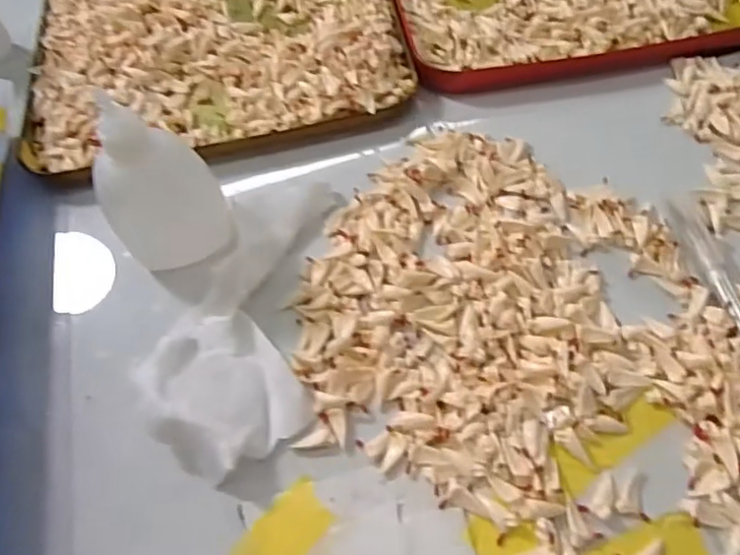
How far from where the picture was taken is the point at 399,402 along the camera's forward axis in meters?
0.244

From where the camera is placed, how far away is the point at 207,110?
32.6 cm

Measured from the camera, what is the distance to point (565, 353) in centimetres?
23.6

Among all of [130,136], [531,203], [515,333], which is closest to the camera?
[130,136]

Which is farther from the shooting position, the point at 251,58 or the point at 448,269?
the point at 251,58

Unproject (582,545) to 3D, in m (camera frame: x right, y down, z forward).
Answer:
(0.070, 0.086, 0.215)

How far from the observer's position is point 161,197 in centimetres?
24.1

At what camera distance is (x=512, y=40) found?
323 mm

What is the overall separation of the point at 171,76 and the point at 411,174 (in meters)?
0.151

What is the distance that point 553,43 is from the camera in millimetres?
318

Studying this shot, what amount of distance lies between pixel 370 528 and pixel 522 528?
5.1cm

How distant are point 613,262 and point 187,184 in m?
0.181

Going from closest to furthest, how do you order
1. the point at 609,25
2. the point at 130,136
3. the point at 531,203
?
1. the point at 130,136
2. the point at 531,203
3. the point at 609,25

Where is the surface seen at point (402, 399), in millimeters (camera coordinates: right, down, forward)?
(13, 45, 244)

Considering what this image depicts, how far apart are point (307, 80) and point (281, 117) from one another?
0.97 inches

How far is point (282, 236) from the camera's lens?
282 millimetres

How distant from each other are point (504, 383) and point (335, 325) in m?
0.071

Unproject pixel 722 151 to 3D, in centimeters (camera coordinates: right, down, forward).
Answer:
(16.6, -6.0, 28.2)

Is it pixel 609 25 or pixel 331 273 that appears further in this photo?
pixel 609 25

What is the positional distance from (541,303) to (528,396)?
3.8cm

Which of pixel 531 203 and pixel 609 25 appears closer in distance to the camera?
pixel 531 203

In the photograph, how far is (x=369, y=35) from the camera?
1.046 feet

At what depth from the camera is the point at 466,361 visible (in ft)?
0.806
